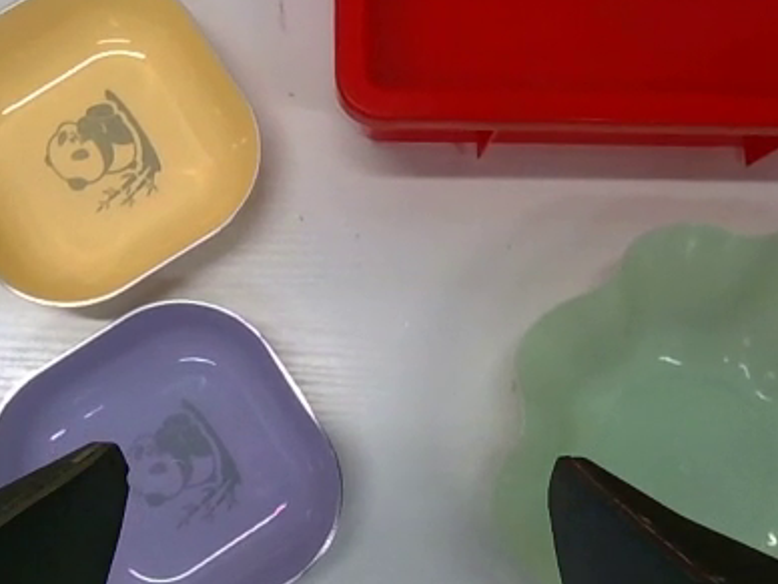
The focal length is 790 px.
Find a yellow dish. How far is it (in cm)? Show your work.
Pixel: (87, 131)
Edge pixels: (9, 9), (164, 263)
Apparent size = sqrt((164 - 9)^2 + (263 - 9)^2) = 298 px
True size ≈ 13.9 cm
Depth = focal length * true size / apparent size = 790 * 13.9 / 298 = 36.8 cm
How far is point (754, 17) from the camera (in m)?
0.427
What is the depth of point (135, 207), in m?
0.395
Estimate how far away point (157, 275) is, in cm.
39.6
